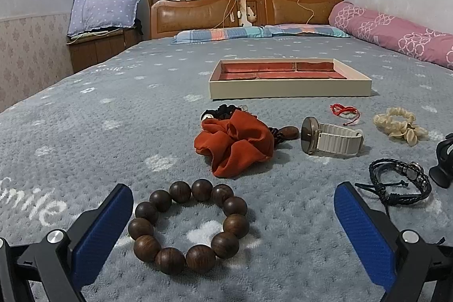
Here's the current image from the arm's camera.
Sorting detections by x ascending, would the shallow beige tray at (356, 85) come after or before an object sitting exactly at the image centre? after
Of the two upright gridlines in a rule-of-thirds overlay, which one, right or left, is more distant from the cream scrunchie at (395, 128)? left
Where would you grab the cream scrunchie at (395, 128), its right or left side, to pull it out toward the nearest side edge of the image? right
